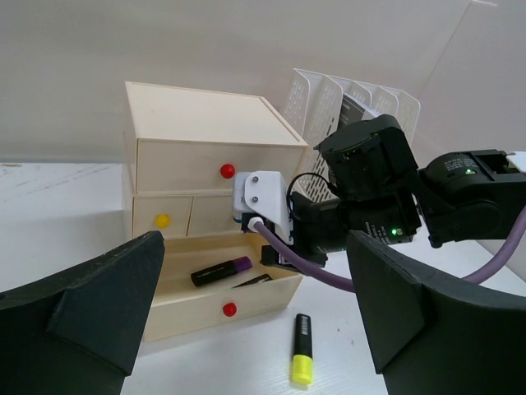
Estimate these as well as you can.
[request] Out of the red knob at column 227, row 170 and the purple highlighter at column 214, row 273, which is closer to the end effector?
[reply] the red knob
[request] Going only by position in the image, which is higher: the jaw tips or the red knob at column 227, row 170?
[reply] the red knob at column 227, row 170
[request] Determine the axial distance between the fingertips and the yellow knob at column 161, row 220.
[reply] approx. 167 mm
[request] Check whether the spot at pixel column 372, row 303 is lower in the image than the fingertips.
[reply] yes
